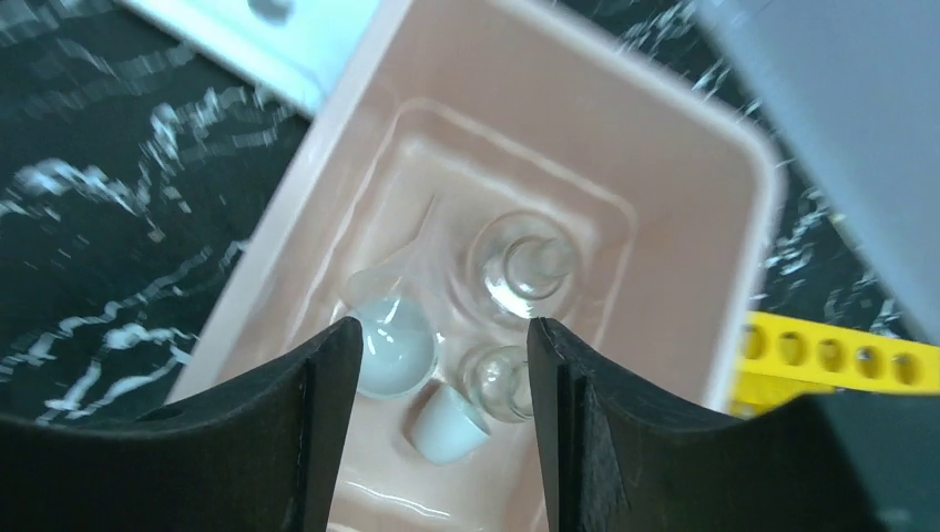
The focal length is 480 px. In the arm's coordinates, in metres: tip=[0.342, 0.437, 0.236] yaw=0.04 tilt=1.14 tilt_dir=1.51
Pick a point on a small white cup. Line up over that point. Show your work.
Small white cup: at (451, 431)
Where the gripper would land: (395, 363)
Error right in the picture ≈ 0.034 m
Error up in the picture ≈ -0.043 m
Picture right, in the arm's axes = (cos(yaw), sin(yaw)) = (cos(0.04), sin(0.04)) = (0.999, 0.040)
Picture up, in the arm's axes = (-sin(yaw), cos(yaw)) = (-0.040, 0.999)
Move = error right · picture right + error up · picture up = 0.034 · (0.999, 0.040) + (-0.043) · (-0.040, 0.999) = (0.036, -0.042) m
Target = tip + move = (0.342, 0.437) + (0.036, -0.042) = (0.378, 0.395) m
Distance to move = √(0.036² + (-0.042)²) = 0.055 m
Lined up before the move (within 0.02 m)? 0.055 ≥ 0.02, so no
